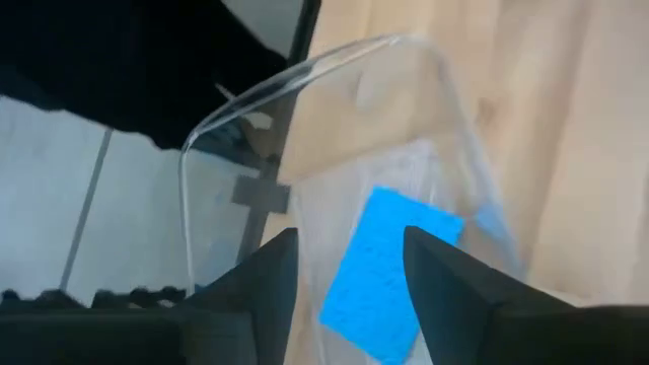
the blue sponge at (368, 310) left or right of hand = right
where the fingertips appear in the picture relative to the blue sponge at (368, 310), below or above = above
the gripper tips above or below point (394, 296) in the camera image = above
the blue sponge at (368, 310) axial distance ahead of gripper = 3.0 inches
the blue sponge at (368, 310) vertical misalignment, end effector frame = down by 3.8 inches
